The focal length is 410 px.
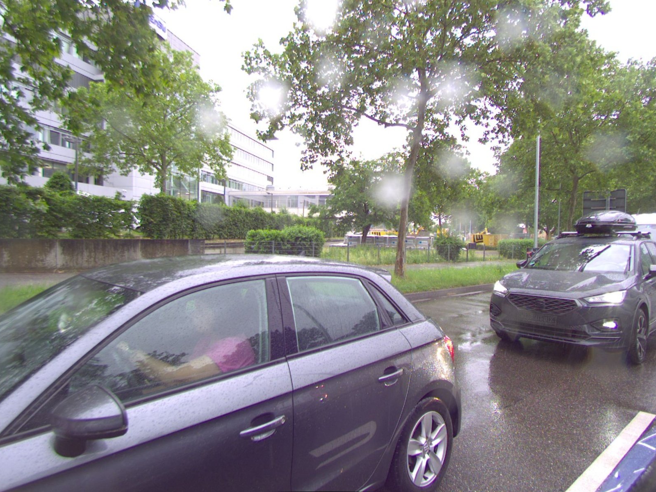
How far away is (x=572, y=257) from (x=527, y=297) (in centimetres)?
227

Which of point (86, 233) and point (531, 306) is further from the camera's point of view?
point (86, 233)

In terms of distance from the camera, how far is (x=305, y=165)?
14.5 metres

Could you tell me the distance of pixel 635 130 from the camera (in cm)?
2058

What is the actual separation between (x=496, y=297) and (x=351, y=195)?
2813 centimetres

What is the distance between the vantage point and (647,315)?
5387 mm

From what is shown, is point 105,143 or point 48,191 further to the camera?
point 105,143

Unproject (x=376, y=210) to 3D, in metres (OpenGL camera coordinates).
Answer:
(3.85, 2.74, -32.27)

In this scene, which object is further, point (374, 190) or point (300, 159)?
point (374, 190)

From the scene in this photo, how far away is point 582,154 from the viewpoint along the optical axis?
23109mm

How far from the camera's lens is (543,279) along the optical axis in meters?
5.71

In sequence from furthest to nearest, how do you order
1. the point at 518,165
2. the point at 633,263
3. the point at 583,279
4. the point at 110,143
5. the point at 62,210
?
the point at 110,143 → the point at 518,165 → the point at 62,210 → the point at 633,263 → the point at 583,279

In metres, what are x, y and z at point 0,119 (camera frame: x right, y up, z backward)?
(-6.10, 2.27, -7.49)

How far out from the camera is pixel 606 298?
5131 mm

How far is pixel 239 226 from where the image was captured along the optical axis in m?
25.0

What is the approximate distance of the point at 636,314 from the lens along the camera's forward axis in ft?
16.5

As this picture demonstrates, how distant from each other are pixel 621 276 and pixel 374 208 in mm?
26968

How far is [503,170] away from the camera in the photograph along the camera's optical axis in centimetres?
2499

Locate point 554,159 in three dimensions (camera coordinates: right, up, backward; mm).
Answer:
(12349, 4517, -22227)

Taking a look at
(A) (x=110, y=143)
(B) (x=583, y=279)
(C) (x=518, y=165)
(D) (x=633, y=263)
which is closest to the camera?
(B) (x=583, y=279)

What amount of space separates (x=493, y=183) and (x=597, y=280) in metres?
24.7

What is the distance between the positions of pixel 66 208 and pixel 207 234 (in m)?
7.27

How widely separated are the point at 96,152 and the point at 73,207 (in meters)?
14.0
